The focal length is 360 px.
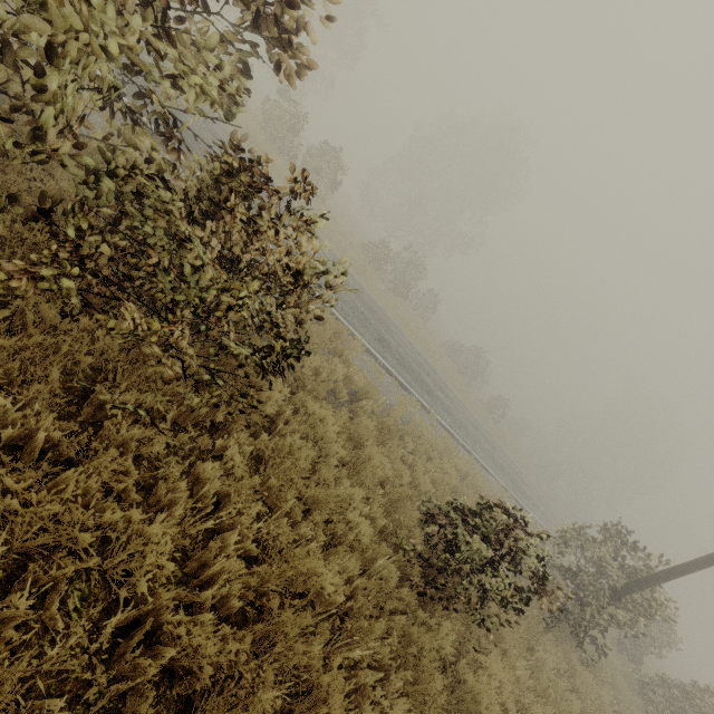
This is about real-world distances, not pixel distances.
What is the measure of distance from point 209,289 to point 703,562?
13.2m

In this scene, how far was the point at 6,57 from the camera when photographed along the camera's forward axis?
1.99m

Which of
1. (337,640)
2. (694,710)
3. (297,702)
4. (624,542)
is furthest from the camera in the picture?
(694,710)

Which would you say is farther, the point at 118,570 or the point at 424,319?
the point at 424,319

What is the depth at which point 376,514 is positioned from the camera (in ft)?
18.1

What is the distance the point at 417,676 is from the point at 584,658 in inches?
385

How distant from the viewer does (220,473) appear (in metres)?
3.52

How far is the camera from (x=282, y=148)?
19344 millimetres

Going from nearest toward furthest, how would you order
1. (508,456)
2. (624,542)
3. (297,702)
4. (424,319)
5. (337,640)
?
(297,702)
(337,640)
(624,542)
(508,456)
(424,319)

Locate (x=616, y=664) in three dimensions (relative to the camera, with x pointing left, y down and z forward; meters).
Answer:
(-9.79, 11.60, 13.47)

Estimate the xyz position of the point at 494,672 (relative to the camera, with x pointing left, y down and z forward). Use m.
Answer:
(-1.97, 4.50, 5.10)

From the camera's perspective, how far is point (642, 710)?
476 inches

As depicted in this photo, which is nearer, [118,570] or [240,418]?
[118,570]

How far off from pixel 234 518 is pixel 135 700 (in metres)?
1.36

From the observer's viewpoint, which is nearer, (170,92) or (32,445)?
(32,445)

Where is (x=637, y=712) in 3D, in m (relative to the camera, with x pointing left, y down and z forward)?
(-9.47, 11.99, 12.05)

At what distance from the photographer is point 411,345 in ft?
60.4

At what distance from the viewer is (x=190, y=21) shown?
3783 mm

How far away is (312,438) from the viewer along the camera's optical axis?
5.33 m

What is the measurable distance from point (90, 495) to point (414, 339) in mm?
21439
